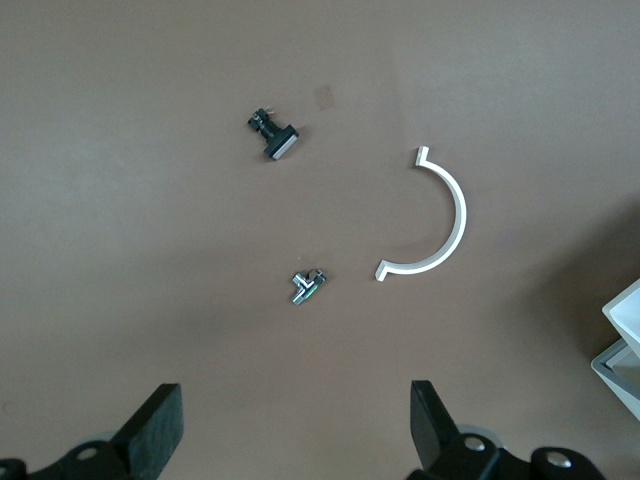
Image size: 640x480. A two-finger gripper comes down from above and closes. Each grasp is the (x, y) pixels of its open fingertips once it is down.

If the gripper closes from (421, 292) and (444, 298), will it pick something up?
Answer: No

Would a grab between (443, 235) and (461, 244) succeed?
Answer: Yes

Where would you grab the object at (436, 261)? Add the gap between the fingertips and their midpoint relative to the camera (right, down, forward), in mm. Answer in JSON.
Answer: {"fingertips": [[445, 228], [468, 235]], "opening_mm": 35, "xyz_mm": [191, -17, 551]}

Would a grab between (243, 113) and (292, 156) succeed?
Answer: Yes

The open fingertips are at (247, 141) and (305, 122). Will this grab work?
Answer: Yes

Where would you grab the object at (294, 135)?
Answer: [[256, 153], [281, 118]]

